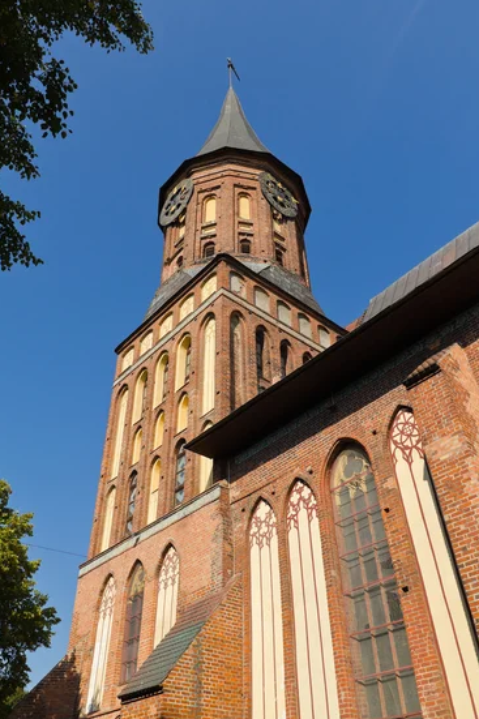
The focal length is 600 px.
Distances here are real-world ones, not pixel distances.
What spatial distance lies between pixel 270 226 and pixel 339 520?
584 inches

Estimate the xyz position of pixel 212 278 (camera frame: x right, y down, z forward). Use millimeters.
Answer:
(-867, -2560, 18914)

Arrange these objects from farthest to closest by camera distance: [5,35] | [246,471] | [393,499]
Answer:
[246,471]
[393,499]
[5,35]

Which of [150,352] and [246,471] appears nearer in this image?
[246,471]

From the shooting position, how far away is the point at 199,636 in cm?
1047

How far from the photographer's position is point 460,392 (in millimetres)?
8513

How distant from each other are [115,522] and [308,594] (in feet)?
27.5

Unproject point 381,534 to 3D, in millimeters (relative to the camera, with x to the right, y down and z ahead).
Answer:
(2268, 2788, 9589)

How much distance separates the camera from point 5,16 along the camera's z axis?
701 cm

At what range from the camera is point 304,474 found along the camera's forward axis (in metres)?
11.4

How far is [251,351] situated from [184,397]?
2329 mm

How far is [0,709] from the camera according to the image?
13618mm

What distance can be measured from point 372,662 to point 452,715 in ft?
5.21

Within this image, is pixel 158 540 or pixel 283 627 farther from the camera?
pixel 158 540

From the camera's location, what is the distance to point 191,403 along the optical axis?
53.9 ft

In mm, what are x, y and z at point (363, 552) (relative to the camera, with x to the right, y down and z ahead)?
(2012, 3135, 9762)

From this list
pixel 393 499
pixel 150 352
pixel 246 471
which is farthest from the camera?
pixel 150 352

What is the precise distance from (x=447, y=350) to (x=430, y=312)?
1135 mm

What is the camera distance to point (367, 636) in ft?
29.7

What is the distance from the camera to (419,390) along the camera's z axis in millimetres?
8894

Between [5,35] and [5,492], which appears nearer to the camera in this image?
[5,35]

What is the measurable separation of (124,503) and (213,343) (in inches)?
209

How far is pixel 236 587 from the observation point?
38.1 feet
